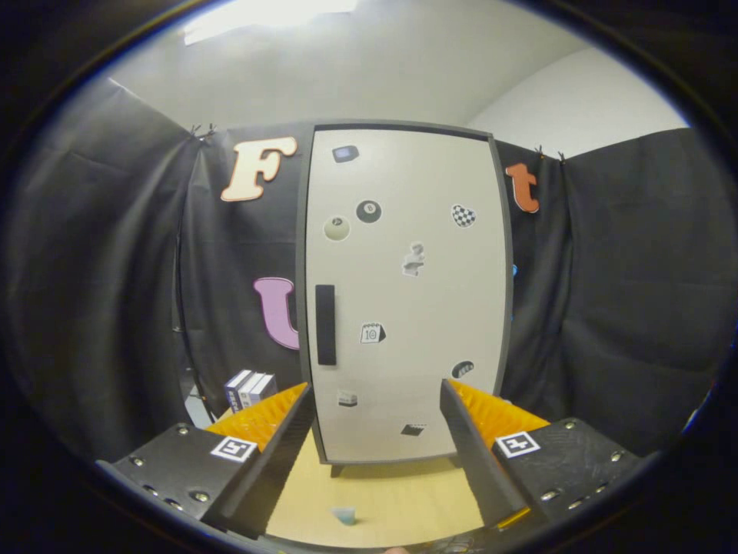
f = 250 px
Depth order question: does the small box seen at (249, 388) come after the dark handle seen at (325, 323) going away from the camera?
Options: Yes | No
=> Yes
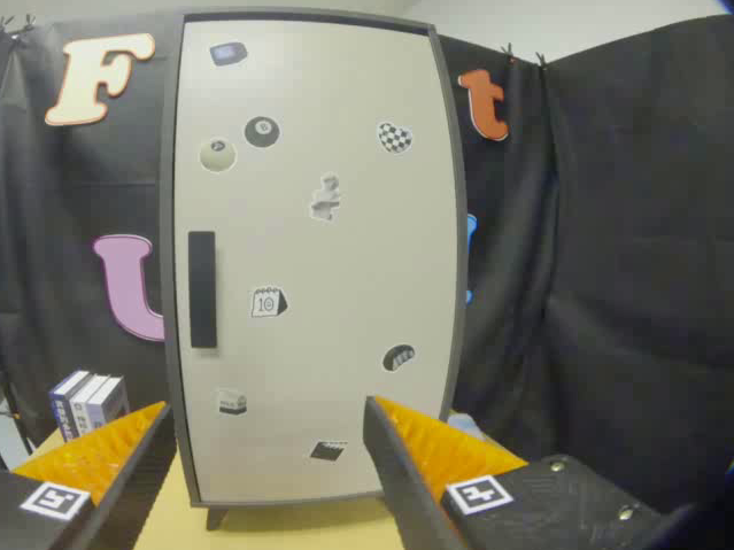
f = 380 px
Depth order question: does the spot at pixel (516, 172) come after the slim dark vertical handle seen at (202, 289) going away from the camera?
Options: Yes | No
=> Yes
